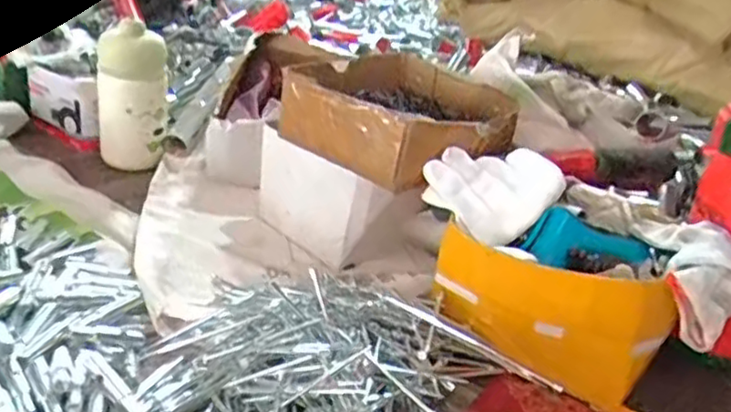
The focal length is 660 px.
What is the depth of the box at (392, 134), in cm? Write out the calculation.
Opposite edges: (282, 68), (495, 154)
Real size ≈ 20.2 cm
Size in the image = √((495 - 282)² + (154 - 68)²) = 230 px
Depth = focal length × real size / size in the image = 660 × 20.2 / 230 = 58.0 cm
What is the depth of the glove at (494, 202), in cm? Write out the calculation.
Opposite edges: (423, 193), (563, 192)
Real size ≈ 10.7 cm
Size in the image = √((563 - 423)² + (193 - 192)²) = 140 px
Depth = focal length × real size / size in the image = 660 × 10.7 / 140 = 50.4 cm
